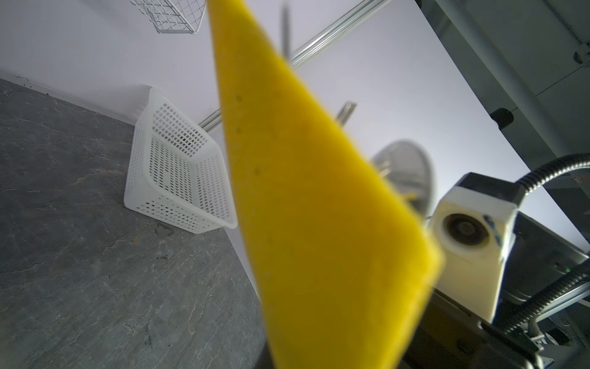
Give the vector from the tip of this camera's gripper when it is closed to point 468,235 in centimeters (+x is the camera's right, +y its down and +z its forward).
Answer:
(9.8, -2.2, 2.5)

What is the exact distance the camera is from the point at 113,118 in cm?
50.4

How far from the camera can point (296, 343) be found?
0.07 meters

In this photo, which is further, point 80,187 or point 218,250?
point 218,250

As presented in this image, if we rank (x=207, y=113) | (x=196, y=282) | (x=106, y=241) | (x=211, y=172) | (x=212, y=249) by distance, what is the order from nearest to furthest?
(x=106, y=241), (x=196, y=282), (x=212, y=249), (x=211, y=172), (x=207, y=113)

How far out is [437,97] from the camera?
69.1 cm

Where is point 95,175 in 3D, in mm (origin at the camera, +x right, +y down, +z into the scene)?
(-383, -12, 390)

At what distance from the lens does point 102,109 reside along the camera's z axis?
49.1 cm

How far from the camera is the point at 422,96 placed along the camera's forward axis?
698mm

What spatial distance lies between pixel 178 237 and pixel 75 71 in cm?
37.5

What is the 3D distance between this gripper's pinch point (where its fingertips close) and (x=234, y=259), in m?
0.62

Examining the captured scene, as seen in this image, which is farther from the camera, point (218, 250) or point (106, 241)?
point (218, 250)

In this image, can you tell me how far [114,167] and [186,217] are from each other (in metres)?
0.17

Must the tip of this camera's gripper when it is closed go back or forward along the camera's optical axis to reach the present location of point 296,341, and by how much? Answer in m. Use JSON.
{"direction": "back", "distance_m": 0.027}

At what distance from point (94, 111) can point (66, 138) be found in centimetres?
12.0

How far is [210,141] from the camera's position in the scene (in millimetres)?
706

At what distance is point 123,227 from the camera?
38.6cm

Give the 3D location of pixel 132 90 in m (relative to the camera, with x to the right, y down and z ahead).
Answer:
(-0.414, -0.213, 0.517)

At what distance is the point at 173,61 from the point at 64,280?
476 millimetres

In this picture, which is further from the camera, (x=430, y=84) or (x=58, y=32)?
(x=430, y=84)

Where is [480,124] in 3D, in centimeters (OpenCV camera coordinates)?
(58.8, -17.2, 66.9)

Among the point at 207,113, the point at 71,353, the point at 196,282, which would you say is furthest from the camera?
the point at 207,113

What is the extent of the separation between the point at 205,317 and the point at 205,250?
15.5 cm

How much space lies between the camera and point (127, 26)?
0.41 metres

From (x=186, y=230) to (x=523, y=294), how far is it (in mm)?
587

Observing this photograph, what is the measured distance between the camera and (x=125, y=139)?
50.4cm

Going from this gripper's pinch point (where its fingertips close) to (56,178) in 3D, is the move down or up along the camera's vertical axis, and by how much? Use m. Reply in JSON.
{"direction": "up", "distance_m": 0.056}
